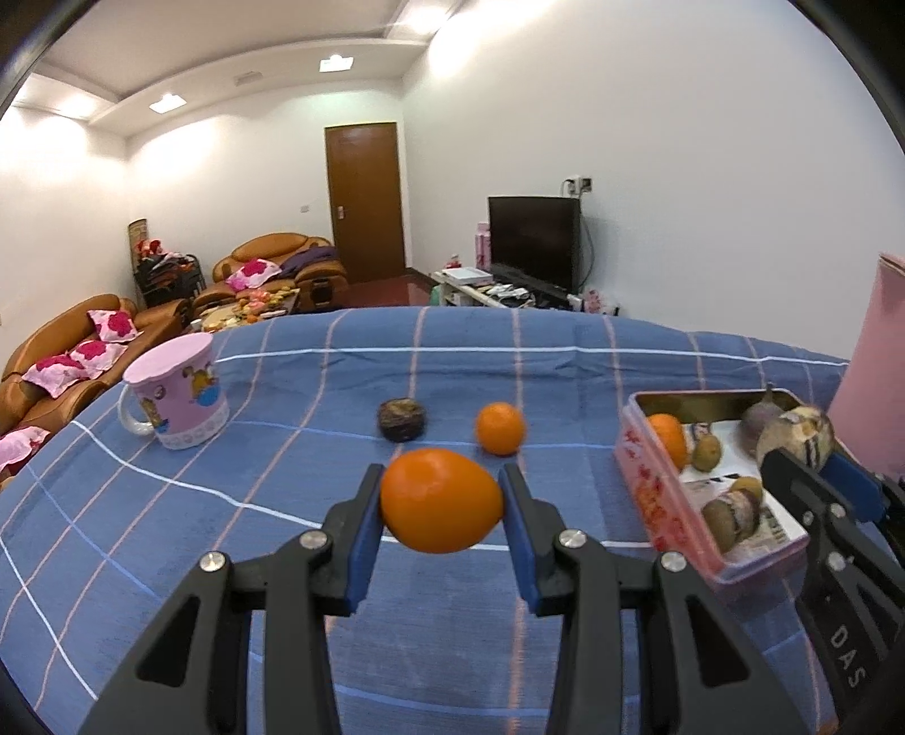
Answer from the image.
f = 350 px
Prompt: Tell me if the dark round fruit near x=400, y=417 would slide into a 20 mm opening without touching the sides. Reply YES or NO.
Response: NO

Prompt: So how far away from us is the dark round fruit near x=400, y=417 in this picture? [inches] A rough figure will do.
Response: 10 in

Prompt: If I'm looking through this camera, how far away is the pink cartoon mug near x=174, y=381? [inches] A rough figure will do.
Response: 9 in

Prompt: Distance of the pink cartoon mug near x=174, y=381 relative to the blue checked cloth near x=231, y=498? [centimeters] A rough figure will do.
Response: 12 cm

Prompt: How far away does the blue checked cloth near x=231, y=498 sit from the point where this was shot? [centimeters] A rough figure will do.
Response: 20 cm

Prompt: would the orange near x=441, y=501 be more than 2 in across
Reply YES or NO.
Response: NO

